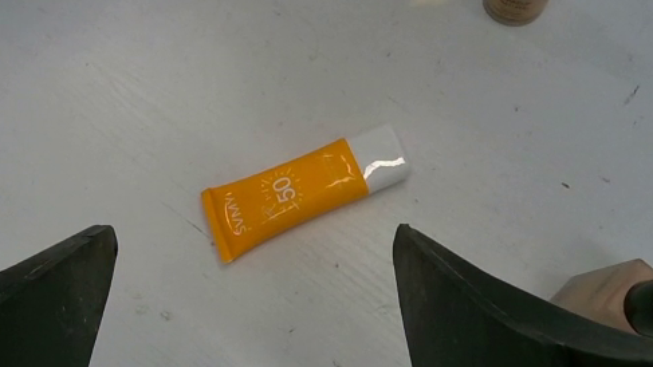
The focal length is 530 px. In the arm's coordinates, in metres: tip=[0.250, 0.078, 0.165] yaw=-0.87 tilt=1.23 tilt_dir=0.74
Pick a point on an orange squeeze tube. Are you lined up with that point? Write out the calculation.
Orange squeeze tube: at (250, 210)
Going straight down, the gripper lands at: (294, 301)
Gap right in the picture ≈ -0.023 m
Gap up in the picture ≈ 0.048 m
Picture right, in the arm's axes = (cos(yaw), sin(yaw)) = (cos(-0.87), sin(-0.87)) = (0.645, -0.764)
Picture up, in the arm's axes = (-sin(yaw), cos(yaw)) = (0.764, 0.645)
Move = gap right × picture right + gap up × picture up = -0.023 × (0.645, -0.764) + 0.048 × (0.764, 0.645) = (0.022, 0.049) m
Goal = tip + move = (0.250, 0.078) + (0.022, 0.049) = (0.272, 0.127) m
Distance to move = √(0.022² + 0.049²) = 0.054 m
Lined up (within 0.02 m)? 0.054 ≥ 0.02, so no
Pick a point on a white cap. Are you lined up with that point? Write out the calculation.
White cap: at (377, 150)
Going straight down, the gripper lands at: (294, 301)
Gap right in the picture ≈ 0.049 m
Gap up in the picture ≈ 0.079 m
Picture right, in the arm's axes = (cos(yaw), sin(yaw)) = (cos(-0.87), sin(-0.87)) = (0.645, -0.764)
Picture up, in the arm's axes = (-sin(yaw), cos(yaw)) = (0.764, 0.645)
Move = gap right × picture right + gap up × picture up = 0.049 × (0.645, -0.764) + 0.079 × (0.764, 0.645) = (0.092, 0.014) m
Goal = tip + move = (0.250, 0.078) + (0.092, 0.014) = (0.342, 0.092) m
Distance to move = √(0.092² + 0.014²) = 0.093 m
Lined up (within 0.02 m)? 0.093 ≥ 0.02, so no
